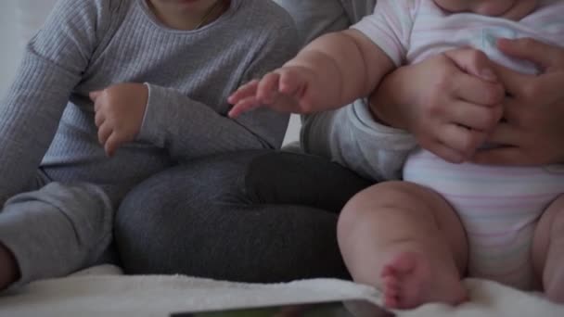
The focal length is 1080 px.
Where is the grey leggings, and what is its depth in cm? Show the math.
Pixel: (238, 219)
Edges: (114, 230), (368, 183)
Apparent size = √((368 − 114)² + (230 − 183)²) = 258 px
True size ≈ 29.0 cm
Depth = focal length × true size / apparent size = 1080 × 29.0 / 258 = 121.4 cm
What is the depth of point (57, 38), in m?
1.388
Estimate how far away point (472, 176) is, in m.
1.171
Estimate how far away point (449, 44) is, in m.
1.220
